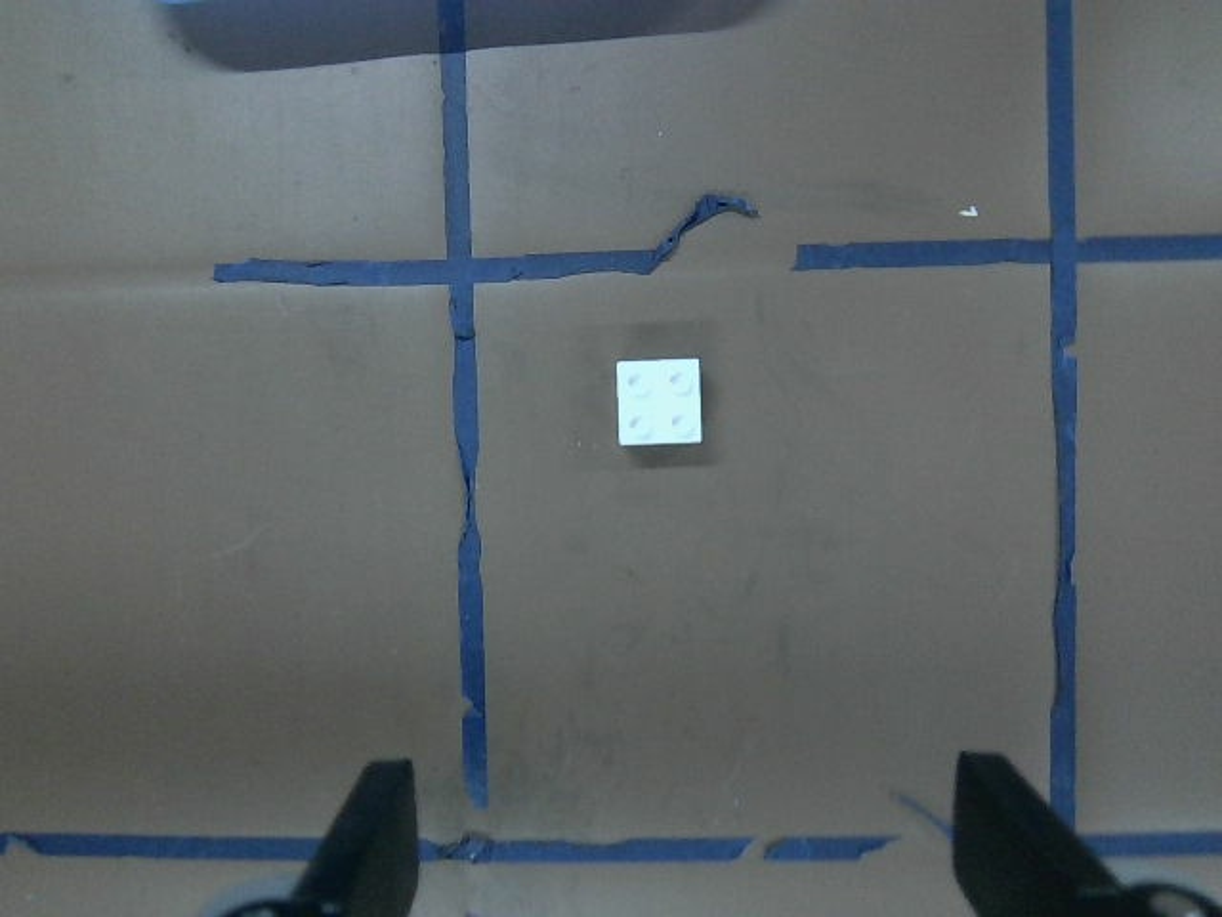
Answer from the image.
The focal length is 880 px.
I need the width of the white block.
3 cm

